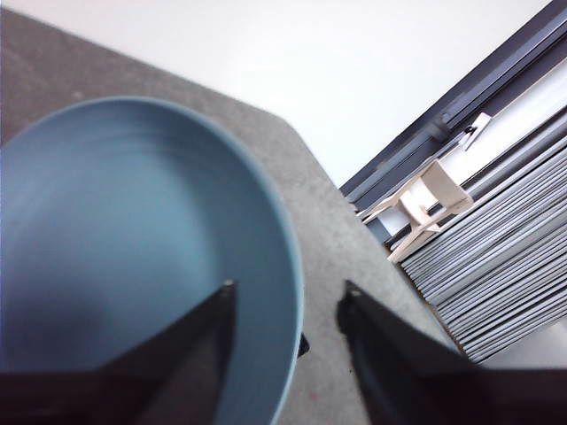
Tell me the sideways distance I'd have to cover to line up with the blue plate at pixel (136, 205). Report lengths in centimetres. left: 8.9
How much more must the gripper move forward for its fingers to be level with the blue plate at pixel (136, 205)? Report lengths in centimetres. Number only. 10.7
